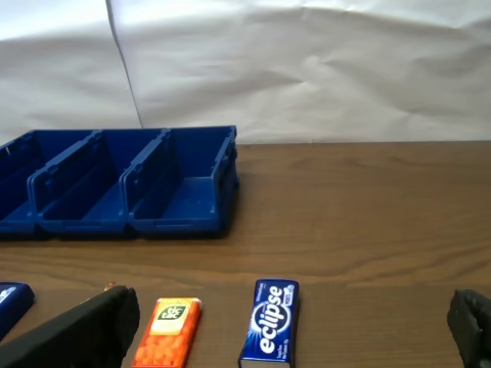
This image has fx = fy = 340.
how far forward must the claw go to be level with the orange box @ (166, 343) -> 91 millimeters
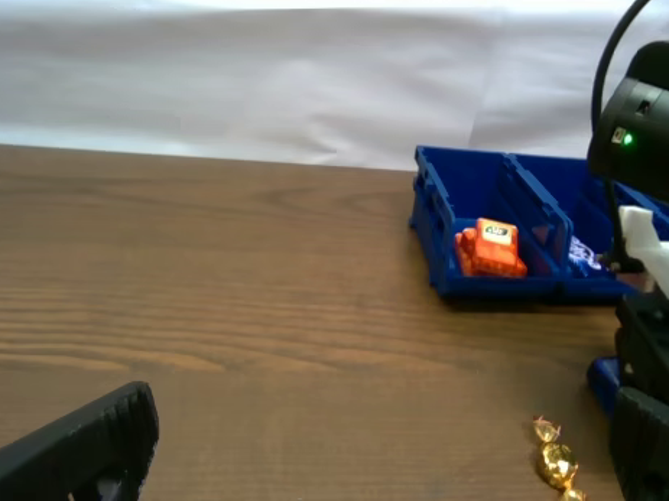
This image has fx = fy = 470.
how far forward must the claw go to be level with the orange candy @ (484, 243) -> 291 millimeters
